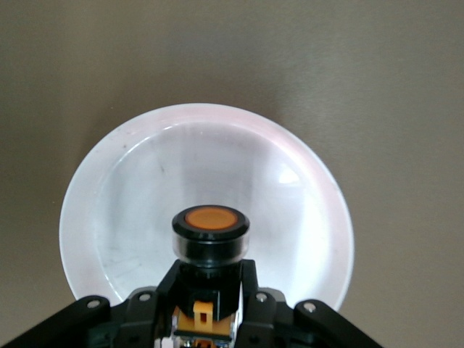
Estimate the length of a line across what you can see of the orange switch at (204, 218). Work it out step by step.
Actual size: about 2.6 cm
Edge pixels: (185, 218), (238, 218)
Apparent size = 238 - 185 = 53 px
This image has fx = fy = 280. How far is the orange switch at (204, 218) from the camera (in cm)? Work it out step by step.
Depth = focal length * actual size / apparent size = 280 * 2.6 / 53 = 13.7 cm
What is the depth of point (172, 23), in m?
0.167
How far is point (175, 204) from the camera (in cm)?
18.6
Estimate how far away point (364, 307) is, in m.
0.198
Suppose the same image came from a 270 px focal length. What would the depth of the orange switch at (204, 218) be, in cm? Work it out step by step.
Depth = focal length * actual size / apparent size = 270 * 2.6 / 53 = 13.2 cm
